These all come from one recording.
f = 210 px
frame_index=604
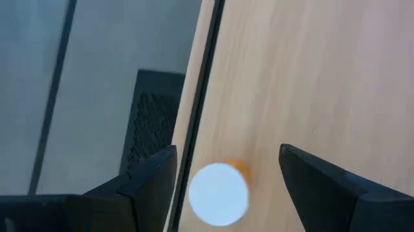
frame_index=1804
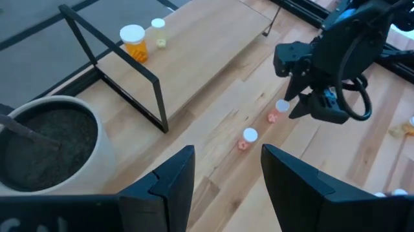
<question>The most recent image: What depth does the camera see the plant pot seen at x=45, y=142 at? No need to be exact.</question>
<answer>Its depth is about 26 centimetres.</answer>
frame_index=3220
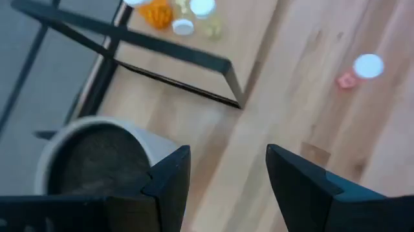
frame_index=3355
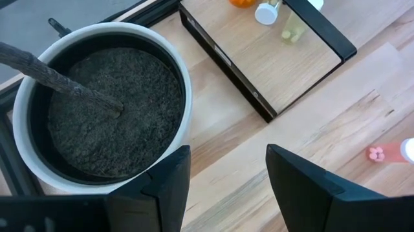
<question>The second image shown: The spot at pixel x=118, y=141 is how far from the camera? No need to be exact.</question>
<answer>Maybe 41 centimetres.</answer>
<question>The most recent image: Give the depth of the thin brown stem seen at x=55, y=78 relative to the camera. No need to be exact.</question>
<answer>Close to 11 centimetres.</answer>
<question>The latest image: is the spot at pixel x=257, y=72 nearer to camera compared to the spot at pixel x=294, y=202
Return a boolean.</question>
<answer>False</answer>
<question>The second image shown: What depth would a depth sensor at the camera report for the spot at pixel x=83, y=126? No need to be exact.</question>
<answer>Estimated at 30 centimetres.</answer>
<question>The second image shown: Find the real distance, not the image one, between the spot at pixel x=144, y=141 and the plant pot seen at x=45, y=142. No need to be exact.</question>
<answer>Around 18 centimetres, point to point.</answer>
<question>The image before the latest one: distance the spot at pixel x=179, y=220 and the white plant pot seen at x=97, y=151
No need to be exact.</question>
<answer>That's roughly 17 centimetres.</answer>
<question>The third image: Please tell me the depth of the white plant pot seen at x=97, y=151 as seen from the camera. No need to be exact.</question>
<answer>It's 22 centimetres away.</answer>
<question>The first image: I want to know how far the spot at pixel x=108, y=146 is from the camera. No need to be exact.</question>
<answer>That's 132 centimetres.</answer>
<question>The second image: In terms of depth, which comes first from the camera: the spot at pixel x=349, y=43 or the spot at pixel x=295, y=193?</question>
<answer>The spot at pixel x=295, y=193.</answer>
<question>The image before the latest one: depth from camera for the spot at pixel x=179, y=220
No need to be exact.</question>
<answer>8 centimetres.</answer>
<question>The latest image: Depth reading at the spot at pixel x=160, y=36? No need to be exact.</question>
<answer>It's roughly 17 centimetres from the lens.</answer>
